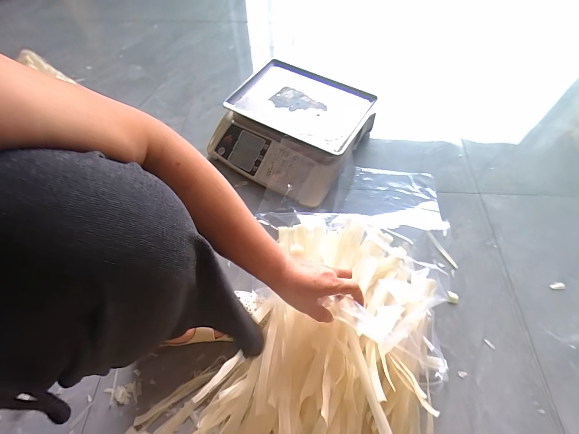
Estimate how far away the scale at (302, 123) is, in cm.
77.8
